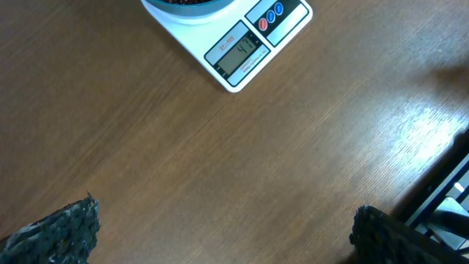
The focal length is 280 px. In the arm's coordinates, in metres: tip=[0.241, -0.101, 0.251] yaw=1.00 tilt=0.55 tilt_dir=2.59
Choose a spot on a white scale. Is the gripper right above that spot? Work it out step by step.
White scale: at (234, 39)
Spot straight below the gripper: (231, 166)
Error right in the picture: about 0.003 m
Error up in the picture: about 0.159 m
Picture right, in the arm's axes = (cos(yaw), sin(yaw)) = (cos(1.00), sin(1.00)) = (0.540, 0.841)
Picture up, in the arm's axes = (-sin(yaw), cos(yaw)) = (-0.841, 0.540)
Move = error right * picture right + error up * picture up = 0.003 * (0.540, 0.841) + 0.159 * (-0.841, 0.540) = (-0.132, 0.088) m
Goal = tip + move = (0.241, -0.101) + (-0.132, 0.088) = (0.109, -0.013) m
Distance to move = sqrt((-0.132)^2 + 0.088^2) = 0.159 m
Lined up (within 0.02 m)? 0.159 >= 0.02, so no
